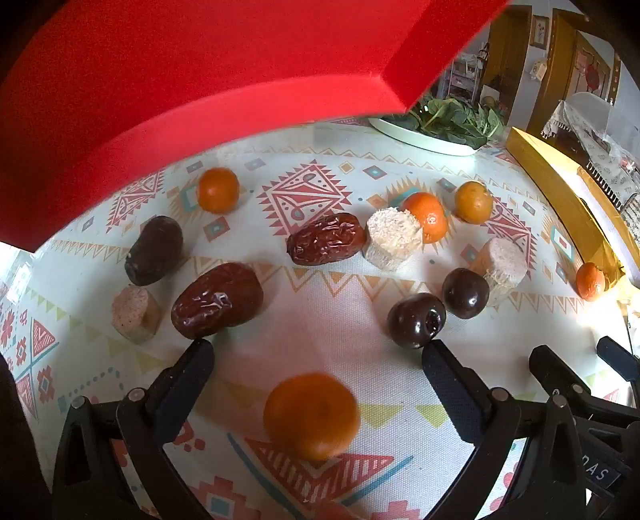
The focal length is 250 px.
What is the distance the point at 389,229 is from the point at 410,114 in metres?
0.196

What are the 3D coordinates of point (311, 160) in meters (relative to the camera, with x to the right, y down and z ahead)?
(-0.007, -0.102, 0.213)

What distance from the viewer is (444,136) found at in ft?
0.701

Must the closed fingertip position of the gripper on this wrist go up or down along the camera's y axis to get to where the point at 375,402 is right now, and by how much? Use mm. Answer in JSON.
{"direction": "down", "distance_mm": 24}

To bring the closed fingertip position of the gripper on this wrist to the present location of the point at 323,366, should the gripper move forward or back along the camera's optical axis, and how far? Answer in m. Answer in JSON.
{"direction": "back", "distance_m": 0.023}

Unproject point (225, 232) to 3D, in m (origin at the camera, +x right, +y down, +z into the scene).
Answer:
(-0.064, -0.026, 0.158)

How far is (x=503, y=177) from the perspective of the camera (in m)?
0.221

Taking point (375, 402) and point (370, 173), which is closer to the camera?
point (375, 402)

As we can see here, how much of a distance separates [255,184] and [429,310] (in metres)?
0.162

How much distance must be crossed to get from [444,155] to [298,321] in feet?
0.812

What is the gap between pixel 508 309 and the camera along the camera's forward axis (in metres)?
0.121

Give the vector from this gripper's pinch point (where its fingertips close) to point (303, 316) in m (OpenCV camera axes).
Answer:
(-0.007, -0.011, -0.008)

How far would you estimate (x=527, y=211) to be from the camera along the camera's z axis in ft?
0.603

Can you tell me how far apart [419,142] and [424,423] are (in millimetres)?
261

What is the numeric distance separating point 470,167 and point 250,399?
297 mm

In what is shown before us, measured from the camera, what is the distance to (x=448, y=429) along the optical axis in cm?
8.5

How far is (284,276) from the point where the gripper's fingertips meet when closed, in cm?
3.7

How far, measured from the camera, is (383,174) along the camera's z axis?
7.89 inches

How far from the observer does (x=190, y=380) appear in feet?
0.262

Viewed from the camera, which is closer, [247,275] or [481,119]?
[247,275]

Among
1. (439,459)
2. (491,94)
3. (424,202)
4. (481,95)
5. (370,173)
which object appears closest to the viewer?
(439,459)

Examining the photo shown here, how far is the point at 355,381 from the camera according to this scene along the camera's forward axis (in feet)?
0.337

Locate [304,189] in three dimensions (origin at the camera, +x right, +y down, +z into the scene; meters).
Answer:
(-0.011, -0.063, 0.185)

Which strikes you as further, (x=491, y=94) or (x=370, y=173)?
(x=491, y=94)

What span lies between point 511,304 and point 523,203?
152 mm

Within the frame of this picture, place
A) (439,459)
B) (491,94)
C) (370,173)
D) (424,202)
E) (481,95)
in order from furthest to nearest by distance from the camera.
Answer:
(481,95)
(491,94)
(370,173)
(424,202)
(439,459)

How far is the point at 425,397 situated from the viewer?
0.317ft
